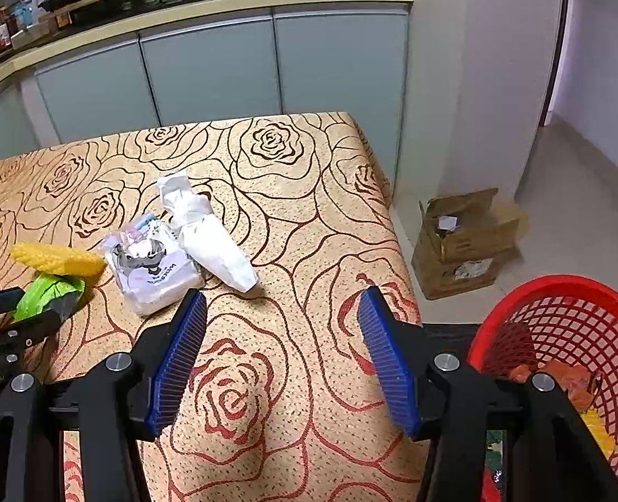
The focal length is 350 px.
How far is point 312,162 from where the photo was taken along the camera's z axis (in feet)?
1.06

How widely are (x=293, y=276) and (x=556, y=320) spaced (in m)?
0.23

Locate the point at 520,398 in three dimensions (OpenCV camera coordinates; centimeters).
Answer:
(5.4, 3.9, 7.0)

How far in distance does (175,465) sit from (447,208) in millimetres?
955

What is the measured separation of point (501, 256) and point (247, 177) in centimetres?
88.9

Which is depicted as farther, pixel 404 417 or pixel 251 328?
pixel 251 328

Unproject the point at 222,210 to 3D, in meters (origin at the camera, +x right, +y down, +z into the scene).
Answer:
(-0.072, -0.033, 0.278)

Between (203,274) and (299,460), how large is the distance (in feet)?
0.46

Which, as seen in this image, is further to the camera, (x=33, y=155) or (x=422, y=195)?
(x=422, y=195)

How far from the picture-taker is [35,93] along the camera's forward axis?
0.71 meters

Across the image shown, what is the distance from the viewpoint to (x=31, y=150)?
791 millimetres

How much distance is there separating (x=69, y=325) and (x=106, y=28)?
0.85m

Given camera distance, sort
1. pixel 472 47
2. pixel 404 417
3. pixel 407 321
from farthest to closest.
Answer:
pixel 472 47 → pixel 407 321 → pixel 404 417

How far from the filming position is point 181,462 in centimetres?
14.8

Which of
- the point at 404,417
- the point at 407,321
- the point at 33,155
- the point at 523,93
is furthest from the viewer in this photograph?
the point at 523,93

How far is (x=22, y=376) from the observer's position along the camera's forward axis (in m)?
0.06

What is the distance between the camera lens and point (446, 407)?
0.224ft

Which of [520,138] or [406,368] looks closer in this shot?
[406,368]

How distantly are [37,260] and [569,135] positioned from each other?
8.023ft

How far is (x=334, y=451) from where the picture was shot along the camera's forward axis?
0.15m

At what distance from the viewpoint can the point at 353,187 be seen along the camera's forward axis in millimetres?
292

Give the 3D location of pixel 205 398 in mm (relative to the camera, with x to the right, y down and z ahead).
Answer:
(-56, 83, 174)

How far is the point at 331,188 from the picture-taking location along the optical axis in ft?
0.96
